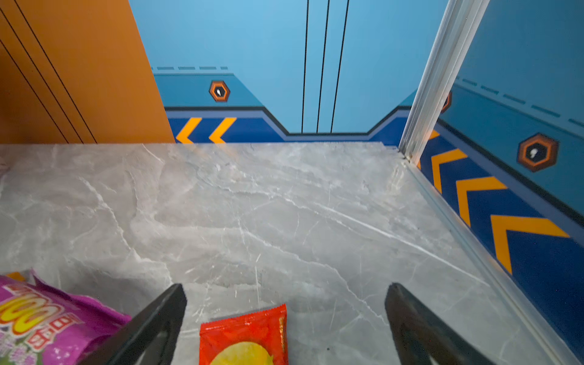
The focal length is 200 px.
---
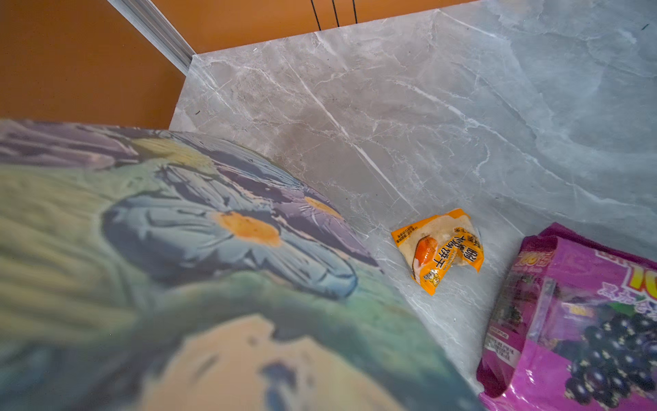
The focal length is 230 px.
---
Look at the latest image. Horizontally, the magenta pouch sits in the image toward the right.
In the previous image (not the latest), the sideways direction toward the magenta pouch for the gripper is left.
